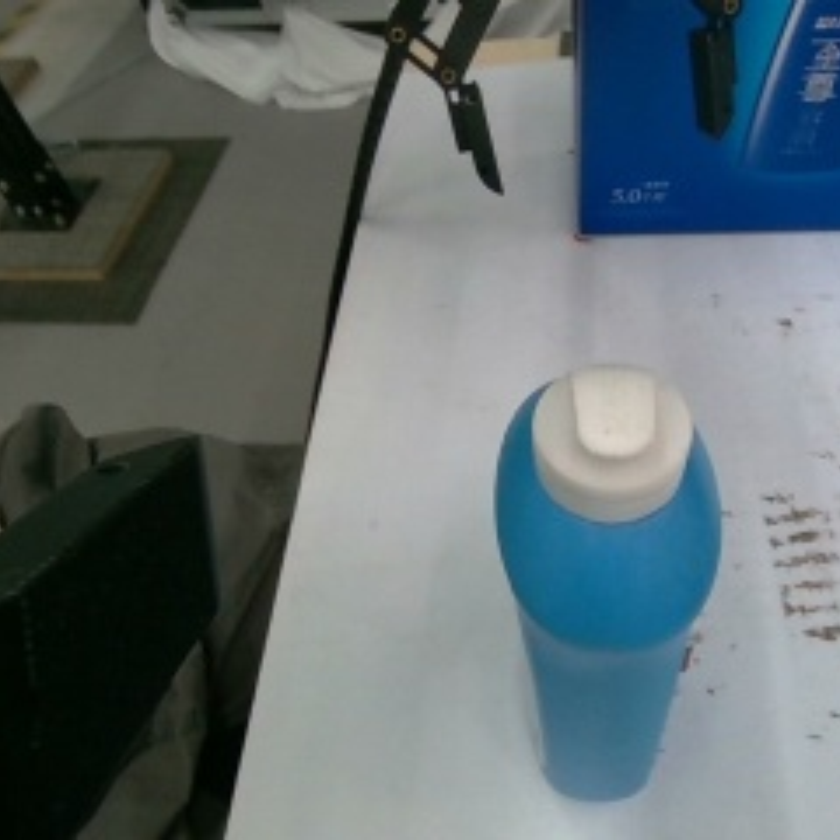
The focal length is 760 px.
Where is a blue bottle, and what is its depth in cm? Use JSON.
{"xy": [607, 484], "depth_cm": 14.8}
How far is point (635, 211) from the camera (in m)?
0.464
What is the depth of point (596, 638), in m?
0.166
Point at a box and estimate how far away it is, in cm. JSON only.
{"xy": [792, 113], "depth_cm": 40.7}
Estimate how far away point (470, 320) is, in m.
0.443
